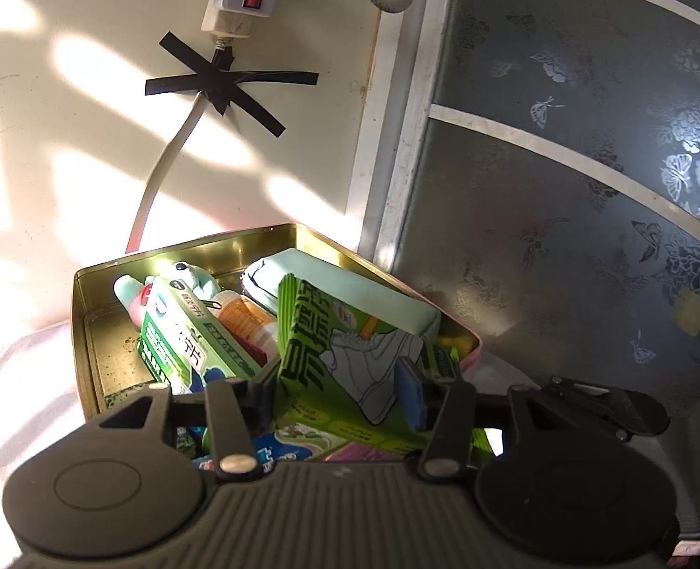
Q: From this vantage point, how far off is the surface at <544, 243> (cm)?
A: 42 centimetres
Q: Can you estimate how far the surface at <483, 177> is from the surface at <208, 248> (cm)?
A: 39 centimetres
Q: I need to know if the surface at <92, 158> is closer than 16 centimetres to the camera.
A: No
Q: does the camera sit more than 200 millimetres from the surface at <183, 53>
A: Yes
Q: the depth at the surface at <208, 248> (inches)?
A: 15 inches
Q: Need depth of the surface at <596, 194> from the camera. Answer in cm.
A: 34 centimetres
